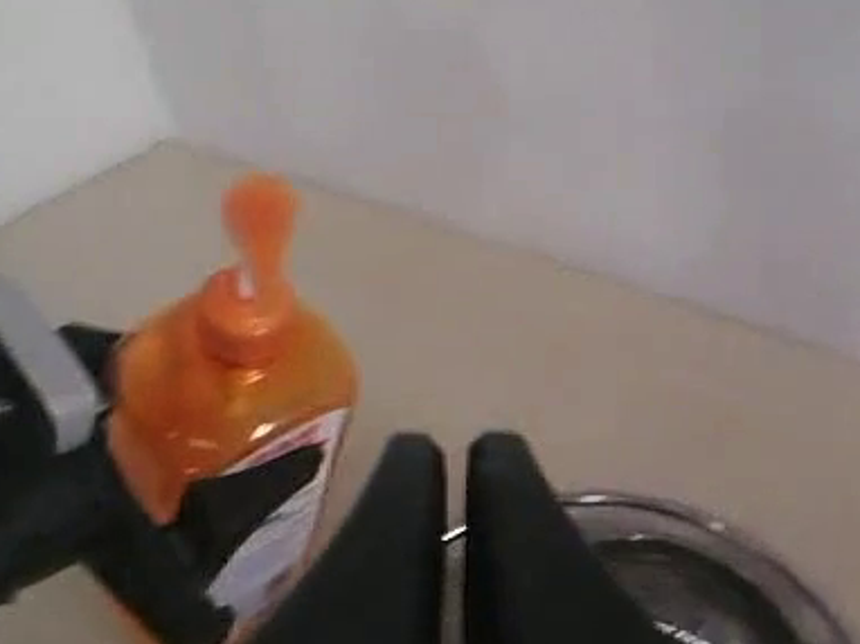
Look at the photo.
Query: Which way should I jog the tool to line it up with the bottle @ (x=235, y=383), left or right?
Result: left
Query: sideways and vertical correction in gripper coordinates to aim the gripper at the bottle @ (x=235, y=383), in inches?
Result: 3.1 inches left and 4.7 inches down
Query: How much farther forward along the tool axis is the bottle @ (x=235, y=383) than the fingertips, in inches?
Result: about 9.6 inches
